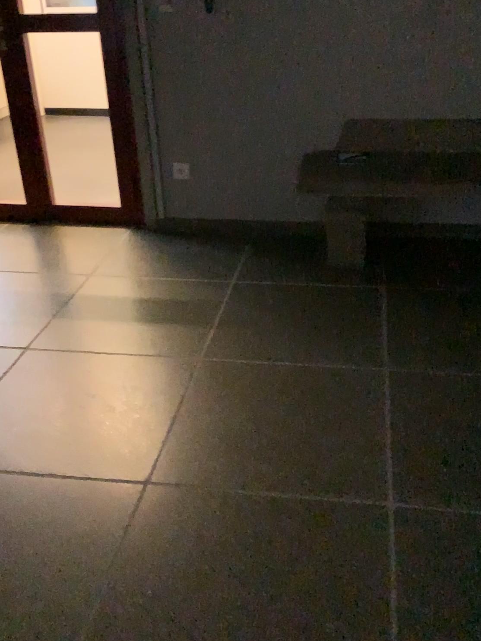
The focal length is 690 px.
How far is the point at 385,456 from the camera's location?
206 centimetres

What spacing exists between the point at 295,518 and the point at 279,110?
2192mm

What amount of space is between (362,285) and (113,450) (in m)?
1.43

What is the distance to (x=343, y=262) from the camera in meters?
3.22

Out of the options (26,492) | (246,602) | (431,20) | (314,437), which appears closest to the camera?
(246,602)

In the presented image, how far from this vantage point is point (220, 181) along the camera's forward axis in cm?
362

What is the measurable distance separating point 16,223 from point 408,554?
9.95ft

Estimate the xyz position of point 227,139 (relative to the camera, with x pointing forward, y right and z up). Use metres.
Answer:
(3.50, -0.07, 0.93)

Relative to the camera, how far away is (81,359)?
261cm

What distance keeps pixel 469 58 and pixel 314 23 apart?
2.43 ft

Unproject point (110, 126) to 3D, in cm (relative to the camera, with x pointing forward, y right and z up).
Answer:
(362, -69, 103)

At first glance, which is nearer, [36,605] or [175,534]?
[36,605]

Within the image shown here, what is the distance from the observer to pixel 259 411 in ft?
7.53

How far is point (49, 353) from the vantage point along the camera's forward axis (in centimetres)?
266

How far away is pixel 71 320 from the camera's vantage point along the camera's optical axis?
2880mm

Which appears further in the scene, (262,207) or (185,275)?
(262,207)

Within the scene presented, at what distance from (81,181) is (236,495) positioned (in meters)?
2.48

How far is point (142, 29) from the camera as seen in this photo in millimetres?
3307

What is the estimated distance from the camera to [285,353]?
2599 mm

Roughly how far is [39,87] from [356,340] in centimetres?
223

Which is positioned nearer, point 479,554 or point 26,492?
point 479,554

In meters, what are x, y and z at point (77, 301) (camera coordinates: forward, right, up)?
(3.04, -0.71, 0.08)

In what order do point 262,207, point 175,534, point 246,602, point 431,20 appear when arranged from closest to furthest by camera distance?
point 246,602 → point 175,534 → point 431,20 → point 262,207
